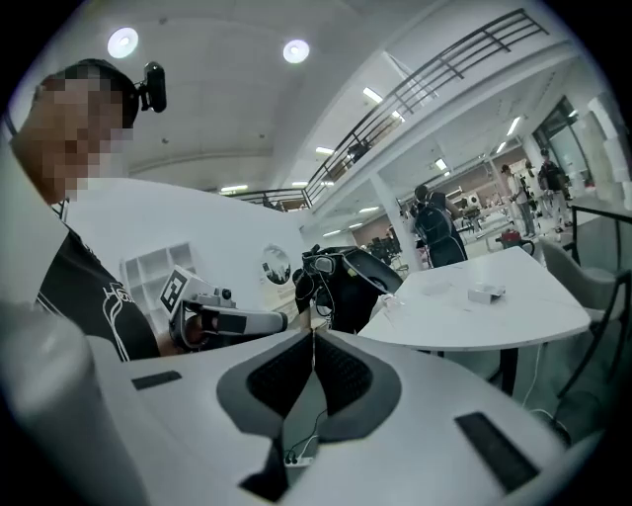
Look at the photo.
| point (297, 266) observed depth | 2.454 meters |
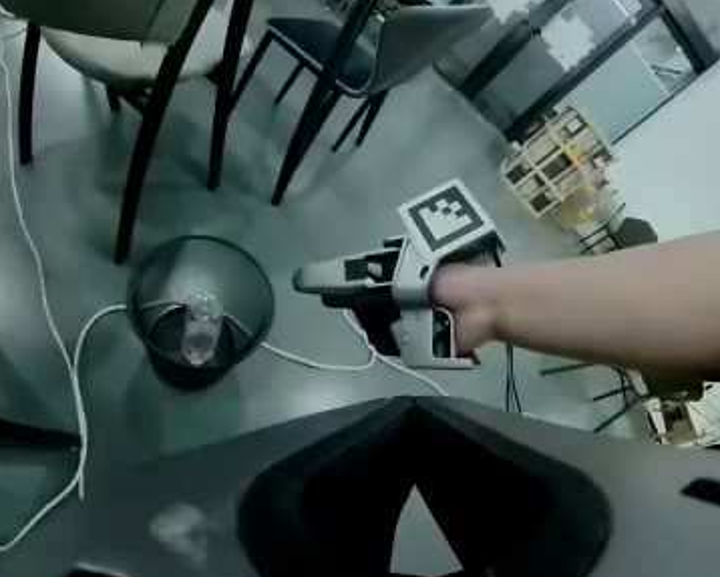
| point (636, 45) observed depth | 1.848 meters |
